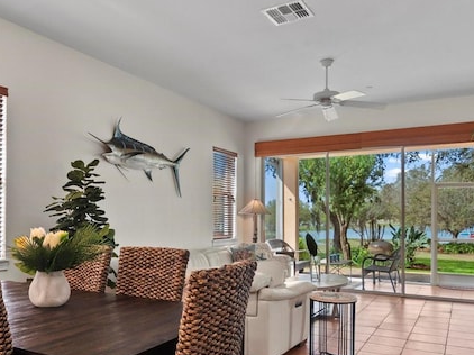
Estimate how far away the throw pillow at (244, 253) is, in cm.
582.8
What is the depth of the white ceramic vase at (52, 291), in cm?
225.3
